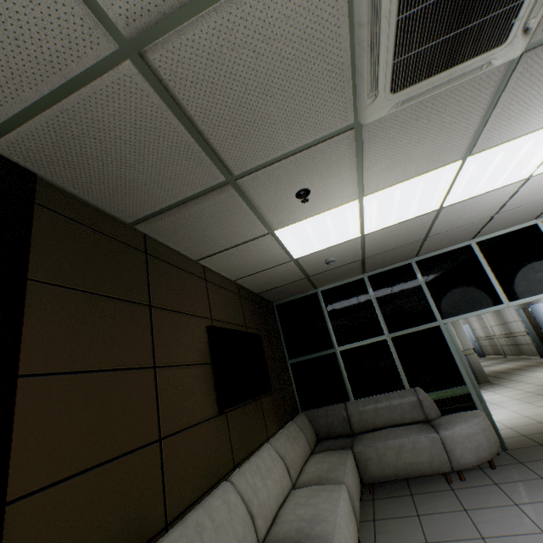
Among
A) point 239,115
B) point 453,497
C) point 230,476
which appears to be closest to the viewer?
point 239,115

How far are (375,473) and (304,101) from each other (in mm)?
4655

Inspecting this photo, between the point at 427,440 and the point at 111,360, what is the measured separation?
13.7ft

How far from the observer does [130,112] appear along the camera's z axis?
4.79ft

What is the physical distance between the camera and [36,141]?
149cm

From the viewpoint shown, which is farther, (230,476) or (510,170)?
(510,170)

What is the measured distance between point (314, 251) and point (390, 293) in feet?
7.77

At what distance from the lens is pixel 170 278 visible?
8.78 feet

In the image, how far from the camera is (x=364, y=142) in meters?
2.08

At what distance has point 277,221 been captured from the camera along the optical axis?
2.85 meters

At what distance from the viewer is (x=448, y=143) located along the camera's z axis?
7.60 ft

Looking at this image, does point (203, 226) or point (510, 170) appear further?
point (510, 170)

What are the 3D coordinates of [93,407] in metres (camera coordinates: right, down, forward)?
(-1.03, 0.79, 1.57)

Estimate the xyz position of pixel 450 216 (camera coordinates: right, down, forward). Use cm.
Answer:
(250, -76, 379)

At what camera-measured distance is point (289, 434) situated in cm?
386

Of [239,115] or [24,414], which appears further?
[239,115]

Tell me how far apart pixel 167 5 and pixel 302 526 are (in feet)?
11.5

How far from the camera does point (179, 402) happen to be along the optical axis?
7.34 ft

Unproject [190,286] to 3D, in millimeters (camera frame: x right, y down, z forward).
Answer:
(-891, 163, 2984)

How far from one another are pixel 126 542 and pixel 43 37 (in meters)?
2.48

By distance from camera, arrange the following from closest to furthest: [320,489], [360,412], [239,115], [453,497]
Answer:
1. [239,115]
2. [320,489]
3. [453,497]
4. [360,412]

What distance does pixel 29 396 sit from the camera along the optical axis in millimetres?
1298

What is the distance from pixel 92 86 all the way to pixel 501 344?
18.4 m
